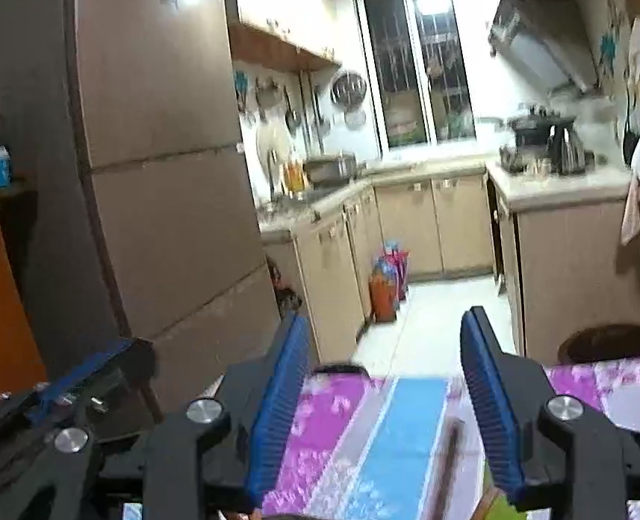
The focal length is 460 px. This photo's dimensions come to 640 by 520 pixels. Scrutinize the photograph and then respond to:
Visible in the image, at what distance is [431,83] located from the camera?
326.0 centimetres

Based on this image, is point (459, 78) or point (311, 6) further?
point (459, 78)

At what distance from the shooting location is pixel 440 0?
9.942ft

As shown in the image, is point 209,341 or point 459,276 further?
point 459,276

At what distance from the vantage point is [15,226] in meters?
0.940

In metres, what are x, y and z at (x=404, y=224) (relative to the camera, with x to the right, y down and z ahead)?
(0.565, -0.239, 3.042)

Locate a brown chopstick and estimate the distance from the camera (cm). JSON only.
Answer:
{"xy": [443, 472], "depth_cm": 43.1}

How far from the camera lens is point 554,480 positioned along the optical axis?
6.2 centimetres

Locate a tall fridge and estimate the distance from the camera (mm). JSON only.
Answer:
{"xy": [143, 136], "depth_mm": 896}

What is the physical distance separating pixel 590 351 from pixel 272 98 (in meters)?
2.418

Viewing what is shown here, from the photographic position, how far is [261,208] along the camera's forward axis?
7.622 feet

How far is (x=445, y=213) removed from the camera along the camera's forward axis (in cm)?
292.7

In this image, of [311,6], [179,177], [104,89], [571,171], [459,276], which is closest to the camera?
[104,89]

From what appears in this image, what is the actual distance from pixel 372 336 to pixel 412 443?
2033 millimetres

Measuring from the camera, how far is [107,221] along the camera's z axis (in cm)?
81.0

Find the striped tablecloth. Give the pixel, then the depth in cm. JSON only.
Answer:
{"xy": [382, 435], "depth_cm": 52.1}

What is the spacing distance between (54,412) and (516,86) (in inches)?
133.95

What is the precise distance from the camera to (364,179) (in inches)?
118.69

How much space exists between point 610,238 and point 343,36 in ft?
8.625

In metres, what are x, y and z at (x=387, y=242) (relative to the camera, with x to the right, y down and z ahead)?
(0.457, -0.121, 3.110)
